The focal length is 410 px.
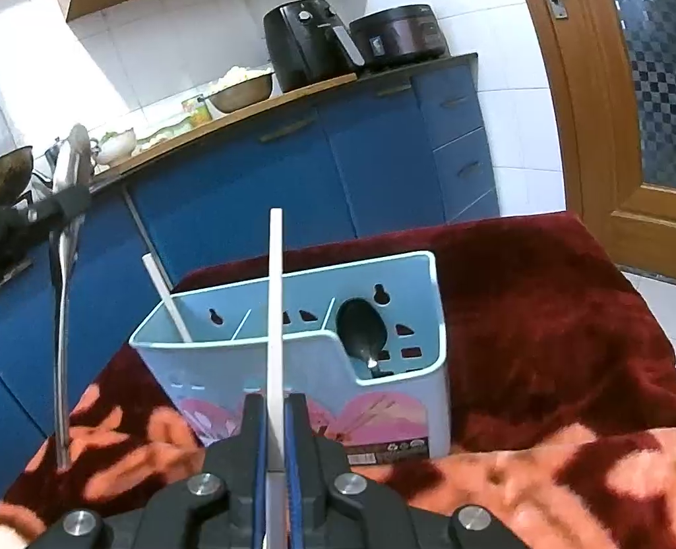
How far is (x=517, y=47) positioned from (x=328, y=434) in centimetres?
139.1

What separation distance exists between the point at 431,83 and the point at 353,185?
477 mm

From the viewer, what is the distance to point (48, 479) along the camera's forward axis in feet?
0.869

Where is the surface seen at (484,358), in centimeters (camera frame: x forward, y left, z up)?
(28.7, -11.2, -6.1)

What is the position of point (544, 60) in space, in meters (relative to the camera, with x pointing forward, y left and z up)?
(1.068, -0.702, 0.696)

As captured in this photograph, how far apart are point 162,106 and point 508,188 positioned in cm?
125.8

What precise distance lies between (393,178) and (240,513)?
1.068 m

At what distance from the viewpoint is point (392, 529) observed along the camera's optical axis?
65 millimetres

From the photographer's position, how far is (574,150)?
116.6 centimetres

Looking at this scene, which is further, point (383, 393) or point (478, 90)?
point (478, 90)

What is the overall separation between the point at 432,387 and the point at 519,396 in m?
0.099

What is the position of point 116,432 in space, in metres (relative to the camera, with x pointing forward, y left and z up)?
(0.317, 0.204, -0.148)

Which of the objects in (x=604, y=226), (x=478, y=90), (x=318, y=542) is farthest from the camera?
(x=478, y=90)

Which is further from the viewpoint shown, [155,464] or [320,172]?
[320,172]

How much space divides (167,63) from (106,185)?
0.725 meters

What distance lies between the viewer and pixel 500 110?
1306mm

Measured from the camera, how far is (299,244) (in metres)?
0.904

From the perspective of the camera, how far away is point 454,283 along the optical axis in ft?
1.267

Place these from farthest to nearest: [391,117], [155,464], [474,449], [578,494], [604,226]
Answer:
[604,226] → [391,117] → [155,464] → [474,449] → [578,494]

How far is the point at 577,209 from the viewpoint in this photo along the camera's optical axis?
49.94 inches

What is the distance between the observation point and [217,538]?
62mm

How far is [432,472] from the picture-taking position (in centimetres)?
21.5

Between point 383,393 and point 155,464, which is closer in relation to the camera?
point 383,393
